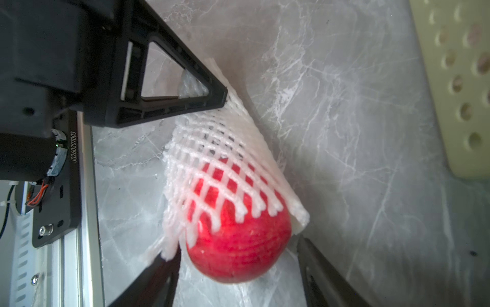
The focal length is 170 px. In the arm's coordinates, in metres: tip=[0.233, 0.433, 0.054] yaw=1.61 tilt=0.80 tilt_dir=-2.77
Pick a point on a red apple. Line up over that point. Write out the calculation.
Red apple: pixel (238, 253)
Where the gripper would land: (240, 248)
Error right in the image ≈ 0.004 m
Error up in the image ≈ 0.002 m
Image right, in the arm's axes = (cos(yaw), sin(yaw)) = (cos(1.61), sin(1.61)) = (-0.039, 0.999)
Image up, in the arm's axes = (-sin(yaw), cos(yaw)) = (-0.999, -0.039)
Move = error right × image right + error up × image up = 0.004 × (-0.039, 0.999) + 0.002 × (-0.999, -0.039) = (-0.002, 0.004) m
Goal = tip + move = (0.233, 0.433) + (-0.002, 0.004) = (0.231, 0.437) m
Length of the move = √((-0.002)² + 0.004²) = 0.004 m
Lined up to begin with (within 0.02 m)? 0.004 < 0.02, so yes
